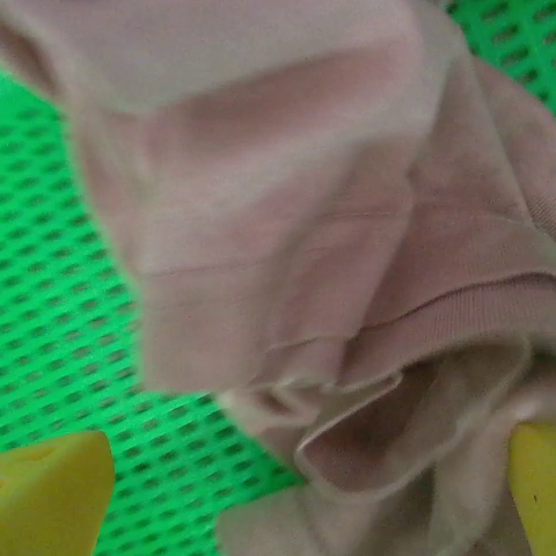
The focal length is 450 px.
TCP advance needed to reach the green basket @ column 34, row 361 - 0.07 m.
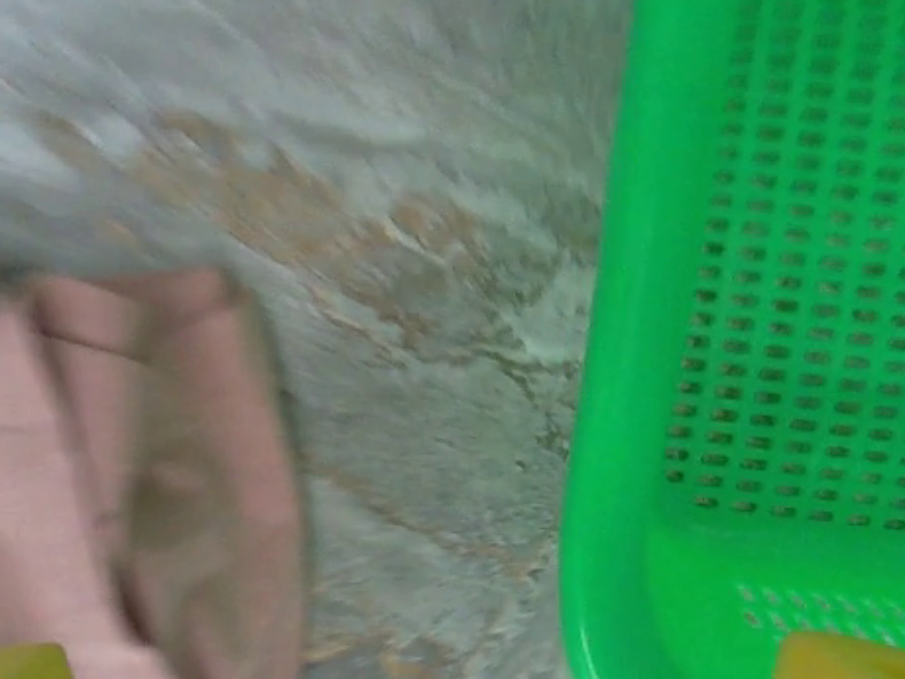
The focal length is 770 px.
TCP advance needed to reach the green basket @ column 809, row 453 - 0.12 m.
